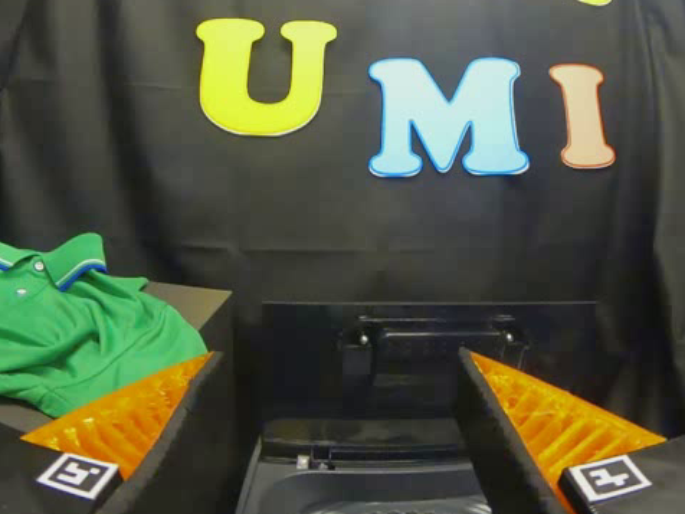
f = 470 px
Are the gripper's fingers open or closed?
The gripper is open.
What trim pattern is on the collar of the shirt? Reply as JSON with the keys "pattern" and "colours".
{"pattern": "stripes", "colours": ["blue", "white"]}
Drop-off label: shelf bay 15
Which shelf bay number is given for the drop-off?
Shelf bay 15
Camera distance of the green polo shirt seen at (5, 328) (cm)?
Roughly 27.1 centimeters.
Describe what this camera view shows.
A green polo shirt lies on a raised surface at the left, and a glossy black object with an upright panel sits in the middle. Behind them hangs a black cloth with large colourful letters, including a yellow U, a blue M and a peach-coloured I. Two gripper fingers with orange parts reach in from the bottom corners.
